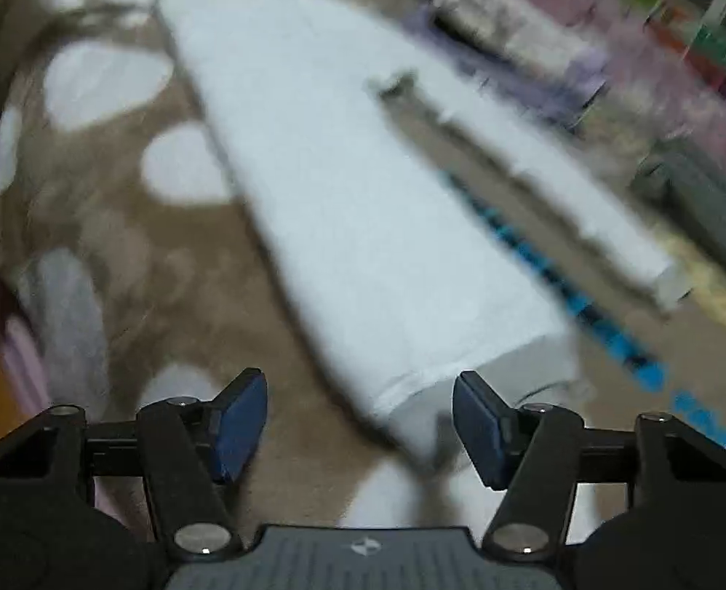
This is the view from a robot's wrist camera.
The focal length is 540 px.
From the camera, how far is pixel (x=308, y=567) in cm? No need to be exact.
roughly 5 centimeters
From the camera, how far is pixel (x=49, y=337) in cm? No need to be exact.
roughly 22 centimeters
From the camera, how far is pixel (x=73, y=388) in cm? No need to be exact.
roughly 21 centimeters
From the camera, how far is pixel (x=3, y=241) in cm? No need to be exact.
roughly 25 centimeters
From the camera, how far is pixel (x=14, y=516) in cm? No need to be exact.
roughly 5 centimeters
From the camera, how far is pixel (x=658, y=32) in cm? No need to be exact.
roughly 148 centimeters
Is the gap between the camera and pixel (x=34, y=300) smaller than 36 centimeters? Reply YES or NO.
YES
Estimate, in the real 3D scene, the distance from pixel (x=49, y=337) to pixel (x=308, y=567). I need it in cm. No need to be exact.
roughly 21 centimeters
